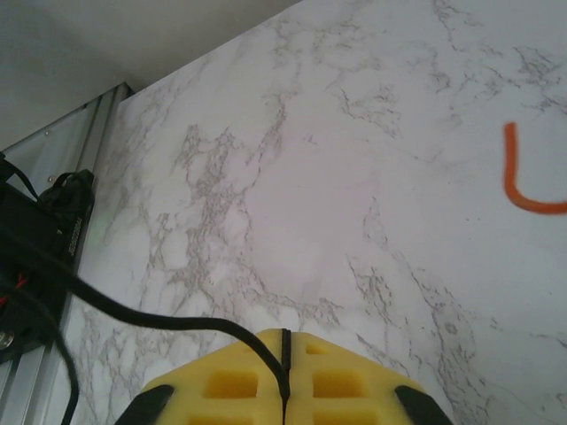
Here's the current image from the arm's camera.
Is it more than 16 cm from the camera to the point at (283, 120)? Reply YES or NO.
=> YES
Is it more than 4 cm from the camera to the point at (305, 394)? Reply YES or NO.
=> YES
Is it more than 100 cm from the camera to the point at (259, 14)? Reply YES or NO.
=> NO
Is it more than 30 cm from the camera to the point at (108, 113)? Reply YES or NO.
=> YES
